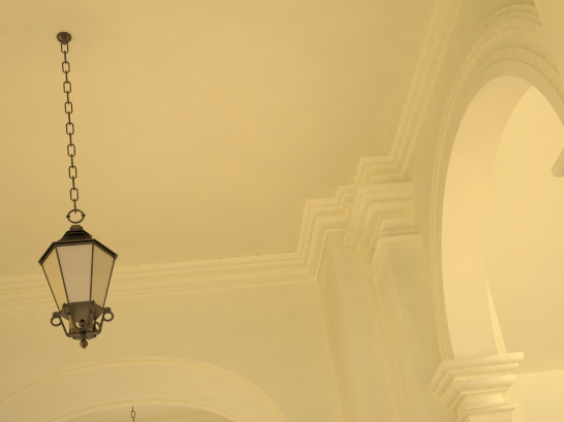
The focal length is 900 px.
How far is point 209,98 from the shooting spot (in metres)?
7.76

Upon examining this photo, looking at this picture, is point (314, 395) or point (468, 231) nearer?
point (468, 231)

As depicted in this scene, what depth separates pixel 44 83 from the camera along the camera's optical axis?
7340 millimetres

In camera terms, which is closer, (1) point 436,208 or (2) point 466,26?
(2) point 466,26

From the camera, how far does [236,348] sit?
9.56 m

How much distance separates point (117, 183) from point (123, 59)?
1598 millimetres

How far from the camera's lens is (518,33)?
19.0 feet

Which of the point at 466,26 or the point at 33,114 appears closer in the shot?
the point at 466,26

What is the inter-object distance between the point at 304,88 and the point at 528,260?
476cm

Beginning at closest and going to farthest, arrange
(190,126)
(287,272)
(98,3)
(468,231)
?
(98,3) → (468,231) → (190,126) → (287,272)

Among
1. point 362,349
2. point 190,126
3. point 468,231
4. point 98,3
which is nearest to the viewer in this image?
point 98,3

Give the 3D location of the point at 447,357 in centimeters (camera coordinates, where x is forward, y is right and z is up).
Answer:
(750, 140, -123)

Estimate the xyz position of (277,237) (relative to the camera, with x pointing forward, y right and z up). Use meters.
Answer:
(9.74, -0.05, -0.29)

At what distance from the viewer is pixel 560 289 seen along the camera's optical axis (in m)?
12.1

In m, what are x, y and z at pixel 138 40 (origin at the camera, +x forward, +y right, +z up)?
(7.12, -1.07, 1.25)

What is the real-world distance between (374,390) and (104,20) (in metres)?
3.97

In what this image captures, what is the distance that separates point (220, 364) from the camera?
31.0 ft

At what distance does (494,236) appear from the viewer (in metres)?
10.6

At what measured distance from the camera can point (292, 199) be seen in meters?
9.18

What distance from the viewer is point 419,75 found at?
25.6ft

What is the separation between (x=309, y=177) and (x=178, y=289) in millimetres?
2035

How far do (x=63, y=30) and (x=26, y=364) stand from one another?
3.85 m

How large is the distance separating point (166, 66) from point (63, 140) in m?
1.23
